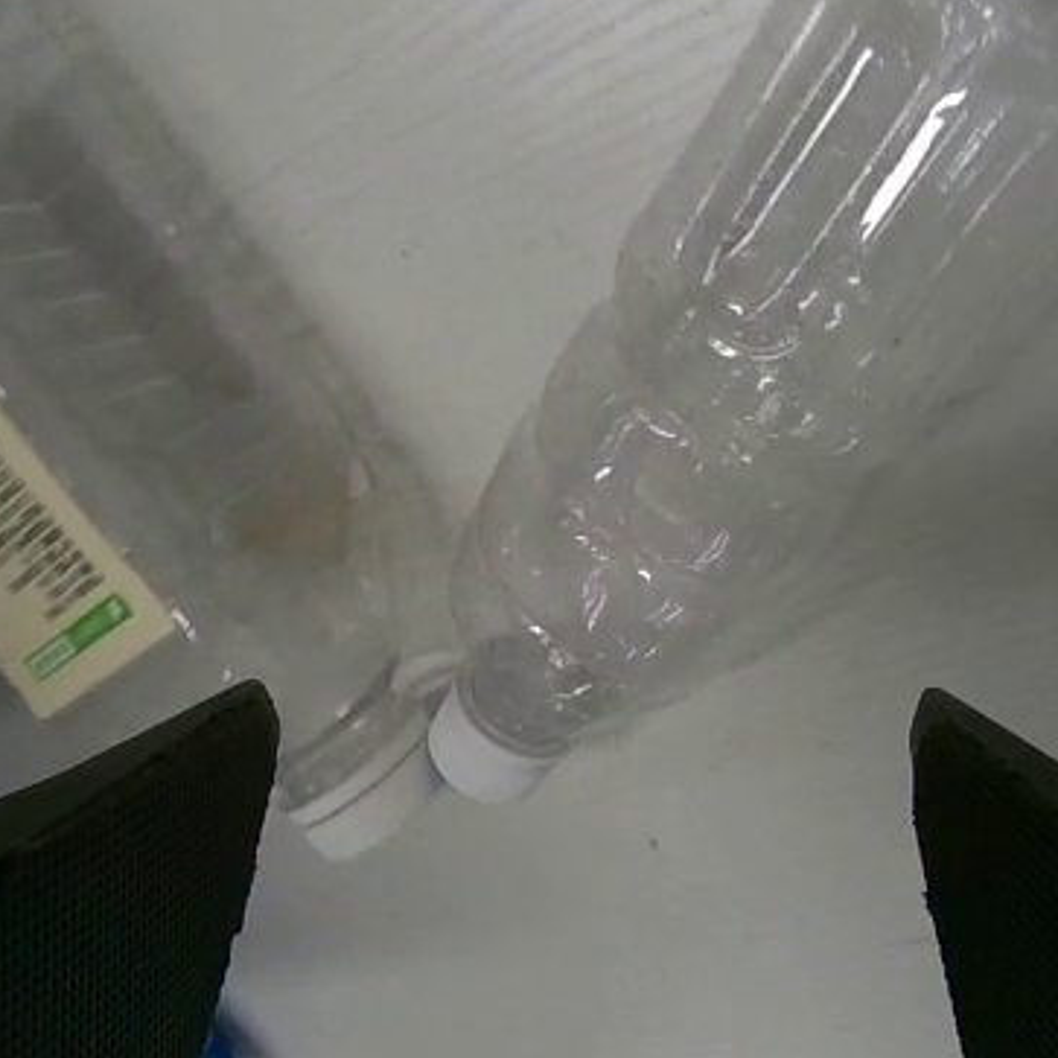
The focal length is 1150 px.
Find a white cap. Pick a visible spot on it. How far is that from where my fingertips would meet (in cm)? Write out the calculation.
Where the fingertips would meet: pixel (590, 716), depth ≈ 14.9 cm
White cap: pixel (479, 767), depth ≈ 25.8 cm
Ahead = object depth − fingertip depth = 25.8 − 14.9 = 10.9 cm
Right of the fingertips ≈ -3.0 cm
Down from the fingertips ≈ 2.4 cm
Distance = √(ahead² + right² + down²) = √(10.9² + (-3.0)² + 2.4²) = 11.6 cm
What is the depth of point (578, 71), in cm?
22.9
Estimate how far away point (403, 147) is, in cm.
24.8
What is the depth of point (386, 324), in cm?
26.9
